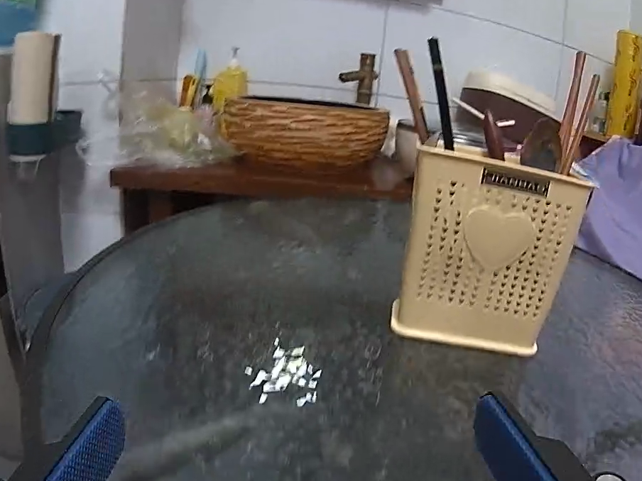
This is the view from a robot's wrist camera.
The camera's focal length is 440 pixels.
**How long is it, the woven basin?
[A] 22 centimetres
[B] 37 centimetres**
[B]

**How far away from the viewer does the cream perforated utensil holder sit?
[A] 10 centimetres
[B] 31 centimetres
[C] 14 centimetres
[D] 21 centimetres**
[B]

